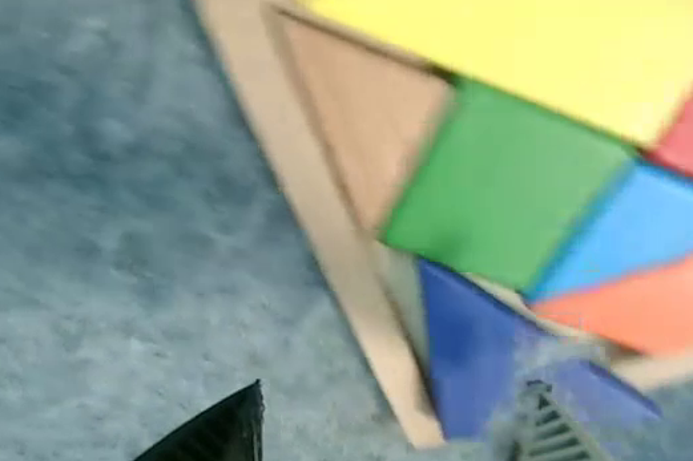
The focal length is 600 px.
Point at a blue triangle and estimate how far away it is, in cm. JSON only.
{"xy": [476, 335], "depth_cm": 13.1}
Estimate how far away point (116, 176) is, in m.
0.131
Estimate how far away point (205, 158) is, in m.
0.127
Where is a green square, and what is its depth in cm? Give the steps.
Pixel: (512, 174)
Endpoints: (466, 272), (552, 111)
Apparent size = √((552 − 466)² + (272 − 111)²) = 183 px
Real size ≈ 3.4 cm
Depth = focal length × real size / apparent size = 600 × 3.4 / 183 = 11.1 cm
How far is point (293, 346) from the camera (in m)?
0.153
